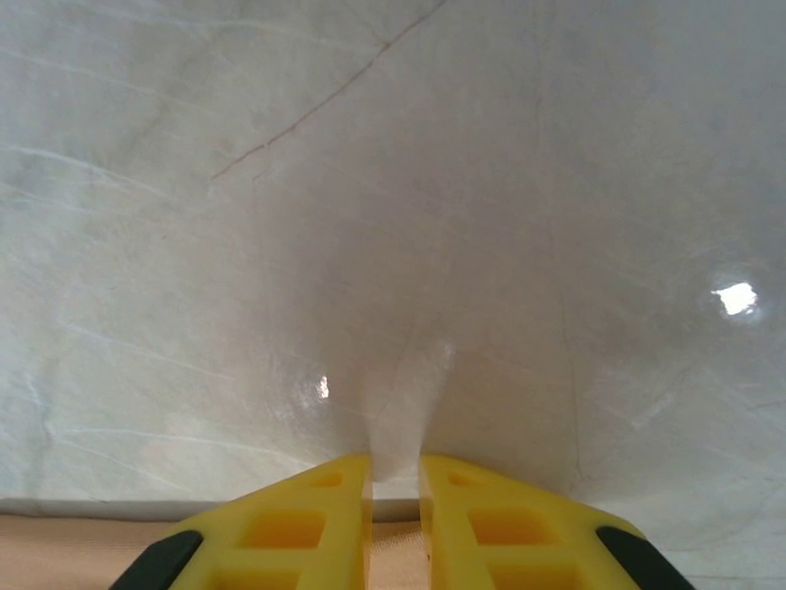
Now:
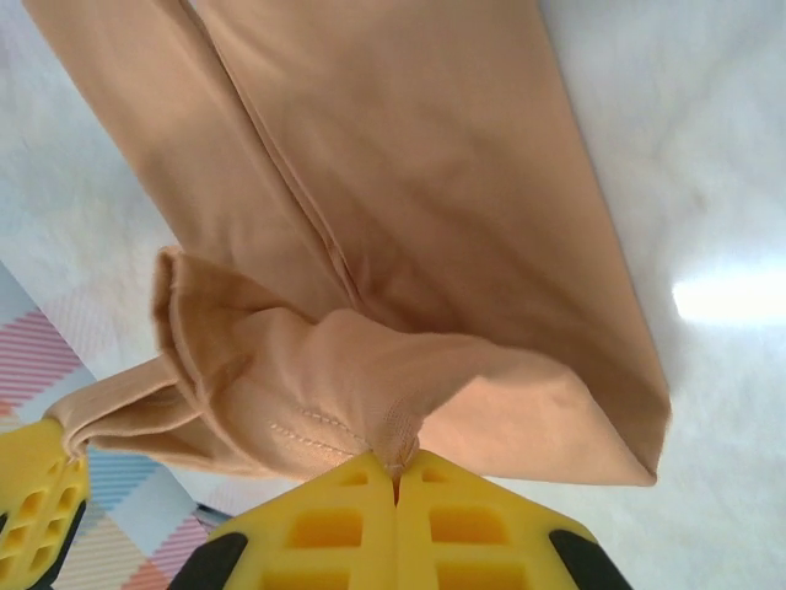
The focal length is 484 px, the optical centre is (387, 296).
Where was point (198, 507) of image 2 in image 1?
out of view
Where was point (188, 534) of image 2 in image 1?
out of view
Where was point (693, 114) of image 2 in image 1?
[39, 483]
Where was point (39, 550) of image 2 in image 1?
out of view
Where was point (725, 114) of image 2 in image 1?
[60, 486]
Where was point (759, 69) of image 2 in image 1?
[60, 463]
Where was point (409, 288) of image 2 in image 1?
out of view
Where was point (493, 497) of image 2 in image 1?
on the gripper
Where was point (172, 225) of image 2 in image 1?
out of view
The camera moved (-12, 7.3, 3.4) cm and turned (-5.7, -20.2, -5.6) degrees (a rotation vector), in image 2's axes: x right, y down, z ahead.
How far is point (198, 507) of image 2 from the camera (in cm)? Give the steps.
Match in image 1: out of view, so can't triangulate
Depth ≈ 68.0 cm
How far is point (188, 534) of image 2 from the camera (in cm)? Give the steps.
Match in image 1: out of view, so can't triangulate
Depth ≈ 68.0 cm
